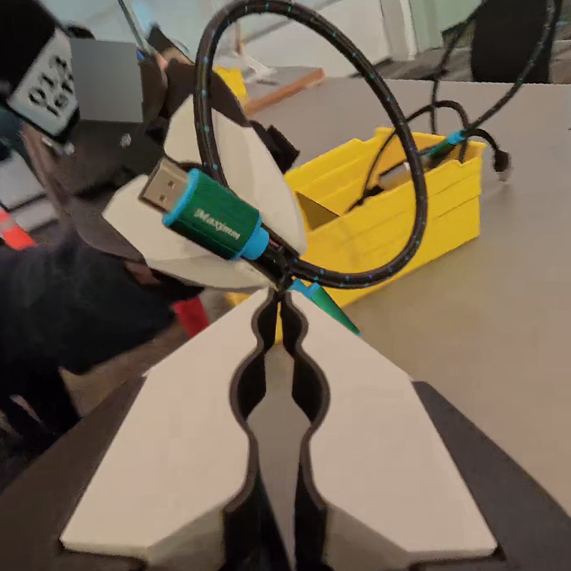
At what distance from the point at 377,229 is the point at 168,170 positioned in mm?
360

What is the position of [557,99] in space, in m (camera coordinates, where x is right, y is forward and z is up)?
(0.449, 0.804, 0.301)

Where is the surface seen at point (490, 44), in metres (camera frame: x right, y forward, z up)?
(0.584, 1.408, 0.678)

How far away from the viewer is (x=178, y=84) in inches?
8.37

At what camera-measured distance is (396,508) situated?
66 millimetres

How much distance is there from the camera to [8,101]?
0.207 metres

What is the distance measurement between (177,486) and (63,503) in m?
0.017

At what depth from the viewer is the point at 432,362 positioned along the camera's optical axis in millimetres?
389

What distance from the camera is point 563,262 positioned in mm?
442

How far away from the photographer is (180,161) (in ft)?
0.629

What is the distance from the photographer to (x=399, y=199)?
0.462 m

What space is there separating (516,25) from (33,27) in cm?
137.8

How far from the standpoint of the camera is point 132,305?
1.125 feet

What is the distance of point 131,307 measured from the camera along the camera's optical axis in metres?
0.345

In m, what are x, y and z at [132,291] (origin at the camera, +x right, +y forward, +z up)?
(-0.113, 0.332, -0.006)
